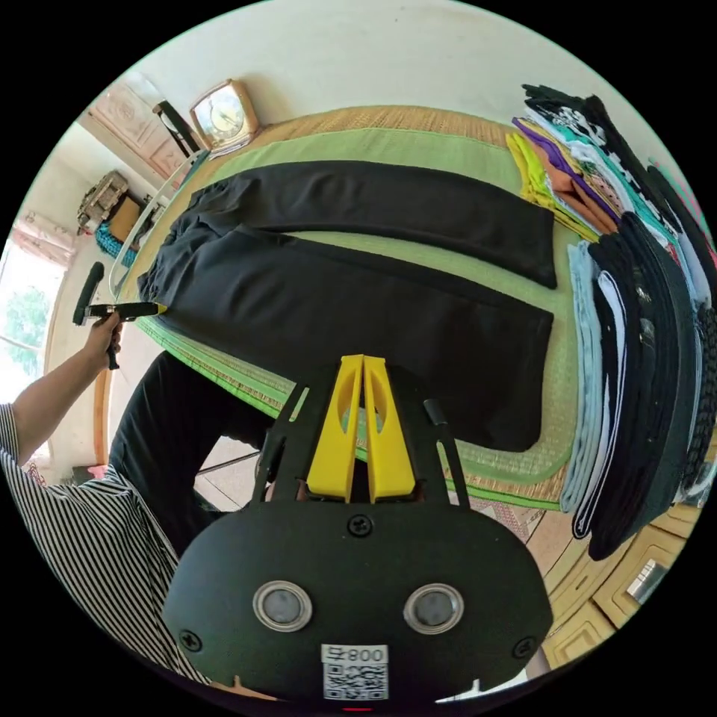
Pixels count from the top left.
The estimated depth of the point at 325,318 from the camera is 29 cm.
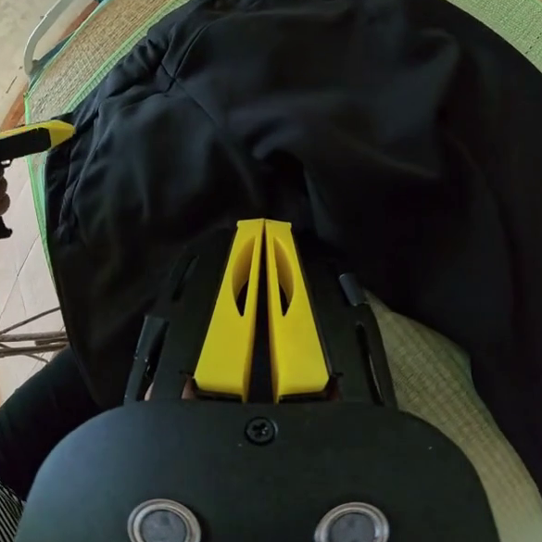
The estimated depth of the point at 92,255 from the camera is 25 cm.
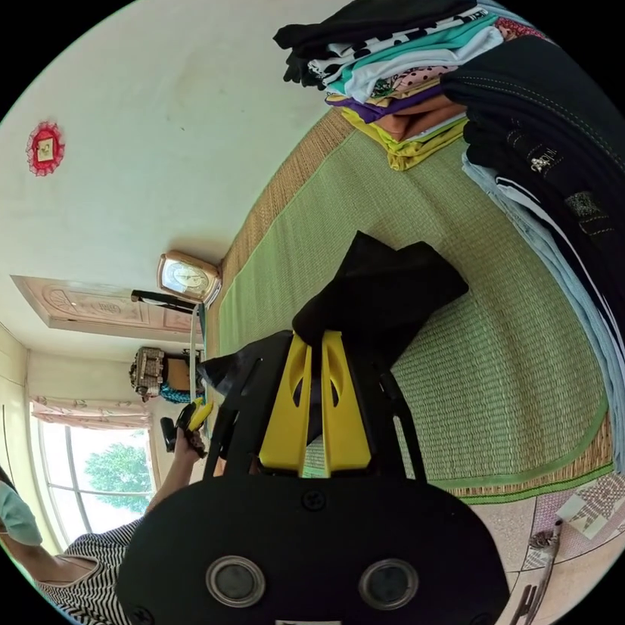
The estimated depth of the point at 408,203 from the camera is 33 cm.
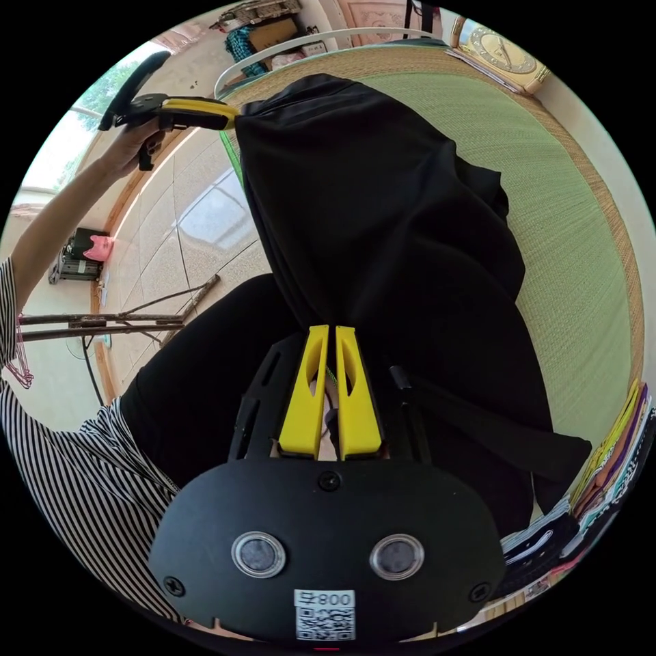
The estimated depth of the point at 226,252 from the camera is 92 cm.
